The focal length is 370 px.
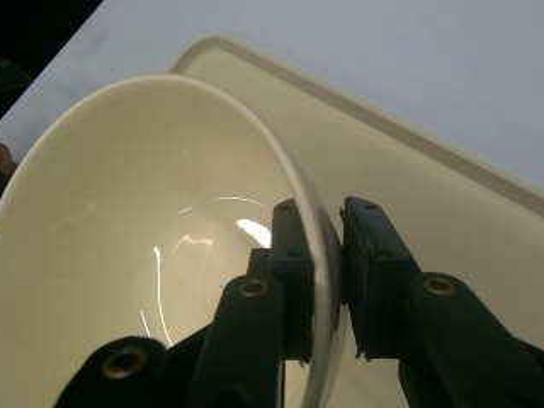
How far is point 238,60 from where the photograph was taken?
1.065 feet

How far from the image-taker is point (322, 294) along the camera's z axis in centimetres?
7.2

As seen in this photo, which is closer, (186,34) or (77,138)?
(77,138)

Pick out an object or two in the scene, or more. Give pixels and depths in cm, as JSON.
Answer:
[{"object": "thin wall", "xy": [320, 255], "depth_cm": 7.3}]

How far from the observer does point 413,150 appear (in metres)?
0.24

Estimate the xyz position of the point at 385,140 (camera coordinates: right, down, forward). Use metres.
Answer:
(0.077, -0.044, 0.248)

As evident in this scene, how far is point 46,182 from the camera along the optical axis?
12.7 centimetres

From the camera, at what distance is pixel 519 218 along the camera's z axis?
0.20m

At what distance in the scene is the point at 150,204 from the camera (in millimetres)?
146

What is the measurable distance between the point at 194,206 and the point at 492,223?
6.65 inches

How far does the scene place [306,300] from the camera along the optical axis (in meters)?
0.07

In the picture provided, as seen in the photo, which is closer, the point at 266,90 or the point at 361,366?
the point at 361,366

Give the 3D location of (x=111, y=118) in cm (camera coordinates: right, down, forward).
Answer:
(-4.9, -2.6, 11.7)

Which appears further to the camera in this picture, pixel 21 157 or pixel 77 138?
pixel 21 157

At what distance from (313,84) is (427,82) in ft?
0.27

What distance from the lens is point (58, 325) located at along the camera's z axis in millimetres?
137

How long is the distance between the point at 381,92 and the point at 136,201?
0.20m

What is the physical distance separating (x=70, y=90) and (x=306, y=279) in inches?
16.77
